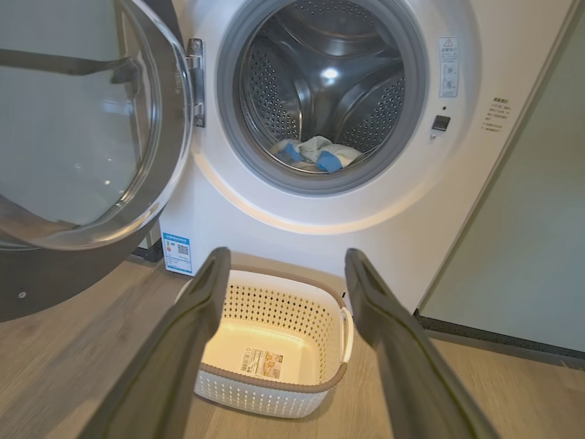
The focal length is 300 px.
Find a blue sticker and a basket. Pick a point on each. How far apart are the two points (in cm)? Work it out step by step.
Blue sticker: pixel (175, 242), depth ≈ 70.1 cm
Basket: pixel (276, 357), depth ≈ 61.6 cm
Gap across the image ≈ 32.9 cm
Depth gap = 70.1 - 61.6 = 8.5 cm
Total distance = √(gap across the image² + depth gap²) = √(32.9² + 8.5²) = 34.0 cm
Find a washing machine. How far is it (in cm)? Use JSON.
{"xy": [86, 125], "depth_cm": 34.7}
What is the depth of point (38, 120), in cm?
29.7
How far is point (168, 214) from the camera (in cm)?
65.8
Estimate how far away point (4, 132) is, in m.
0.268
